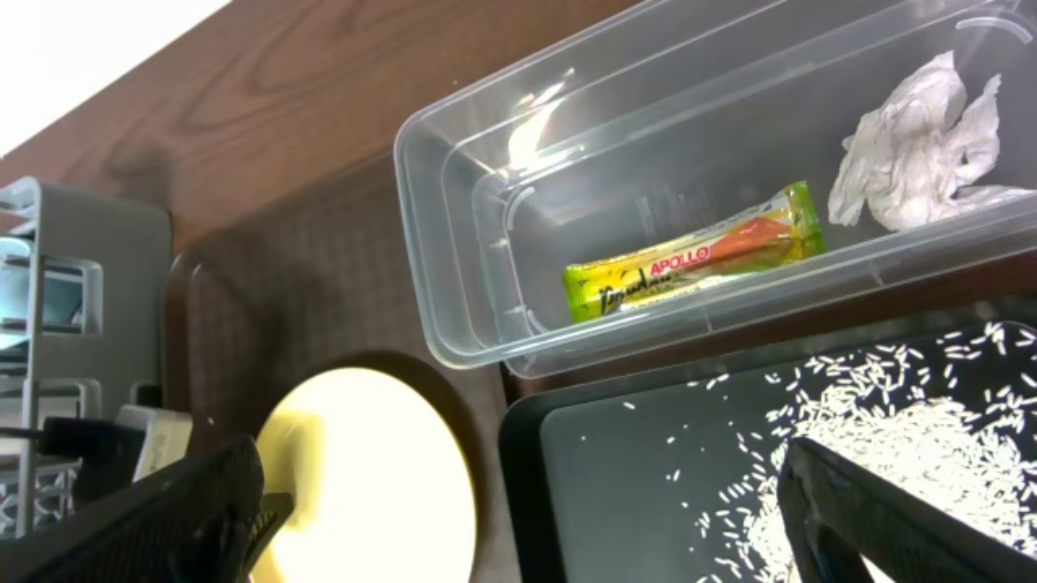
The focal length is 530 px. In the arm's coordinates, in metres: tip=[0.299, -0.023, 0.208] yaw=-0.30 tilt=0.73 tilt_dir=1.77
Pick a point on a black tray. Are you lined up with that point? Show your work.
Black tray: pixel (606, 528)
Where the gripper would land if lowered straight down: (667, 423)
Error right in the image: about -0.035 m
Error up in the image: about -0.059 m
Image right, in the arm's axes = (cos(yaw), sin(yaw)) = (cos(-0.30), sin(-0.30)) = (0.955, -0.296)
Image up, in the arm's axes = (-sin(yaw), cos(yaw)) = (0.296, 0.955)
Move = error right * image right + error up * image up = -0.035 * (0.955, -0.296) + (-0.059) * (0.296, 0.955) = (-0.051, -0.046) m
Target = tip + move = (0.299, -0.023) + (-0.051, -0.046) = (0.248, -0.069) m
Distance to move = sqrt((-0.051)^2 + (-0.046)^2) = 0.069 m
Lined up (within 0.02 m)? 0.069 >= 0.02, so no
